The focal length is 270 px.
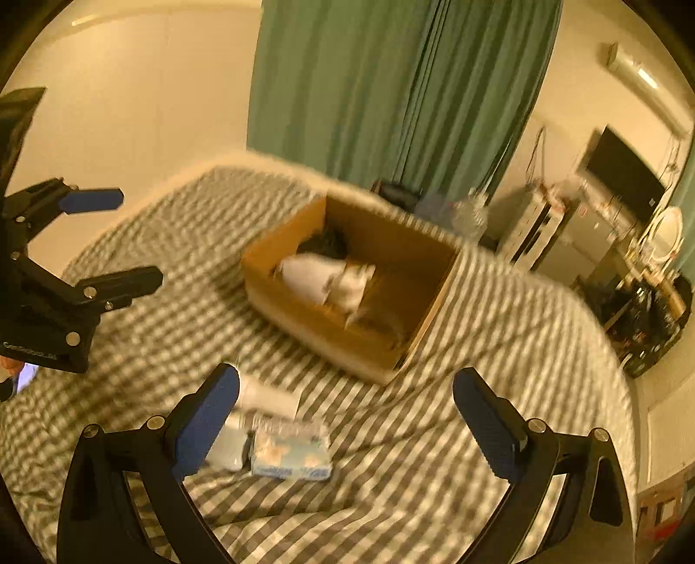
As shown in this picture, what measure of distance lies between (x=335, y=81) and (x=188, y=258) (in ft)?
4.372

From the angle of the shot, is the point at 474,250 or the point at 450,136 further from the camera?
the point at 450,136

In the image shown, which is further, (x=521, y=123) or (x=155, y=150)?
(x=521, y=123)

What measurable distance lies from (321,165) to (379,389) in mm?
1500

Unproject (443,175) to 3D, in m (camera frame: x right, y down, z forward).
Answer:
(0.854, -1.004, 2.055)

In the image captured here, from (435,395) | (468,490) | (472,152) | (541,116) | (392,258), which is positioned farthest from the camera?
(472,152)

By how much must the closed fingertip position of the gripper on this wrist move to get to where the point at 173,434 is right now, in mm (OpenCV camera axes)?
(-52, 6, -70)

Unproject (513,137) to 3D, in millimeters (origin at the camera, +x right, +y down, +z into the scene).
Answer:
(1288, -1178, 1500)

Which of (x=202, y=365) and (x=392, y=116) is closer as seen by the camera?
(x=202, y=365)

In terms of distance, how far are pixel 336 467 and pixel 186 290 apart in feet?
1.009

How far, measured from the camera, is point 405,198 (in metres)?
2.065

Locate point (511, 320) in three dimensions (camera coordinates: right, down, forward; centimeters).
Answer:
(24.6, 4.4, 33.9)

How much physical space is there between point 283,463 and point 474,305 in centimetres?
34.4

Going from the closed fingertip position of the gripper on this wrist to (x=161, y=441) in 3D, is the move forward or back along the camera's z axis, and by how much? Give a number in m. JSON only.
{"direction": "back", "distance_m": 0.073}

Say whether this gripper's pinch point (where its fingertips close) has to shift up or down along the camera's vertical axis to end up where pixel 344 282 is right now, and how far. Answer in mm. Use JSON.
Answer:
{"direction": "up", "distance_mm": 48}

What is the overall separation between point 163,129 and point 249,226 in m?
0.487

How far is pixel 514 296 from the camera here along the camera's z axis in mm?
371

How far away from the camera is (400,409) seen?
280 millimetres

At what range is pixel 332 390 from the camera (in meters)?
0.317

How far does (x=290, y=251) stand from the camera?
0.388 m

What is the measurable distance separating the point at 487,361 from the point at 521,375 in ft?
0.170

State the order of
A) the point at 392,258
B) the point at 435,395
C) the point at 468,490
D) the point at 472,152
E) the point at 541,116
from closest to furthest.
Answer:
1. the point at 468,490
2. the point at 435,395
3. the point at 392,258
4. the point at 541,116
5. the point at 472,152

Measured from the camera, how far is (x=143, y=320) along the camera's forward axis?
0.312 m

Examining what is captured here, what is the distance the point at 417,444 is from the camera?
24.2 centimetres

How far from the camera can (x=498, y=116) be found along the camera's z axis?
1.476 meters

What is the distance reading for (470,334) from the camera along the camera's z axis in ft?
1.157

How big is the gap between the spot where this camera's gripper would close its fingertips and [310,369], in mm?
220
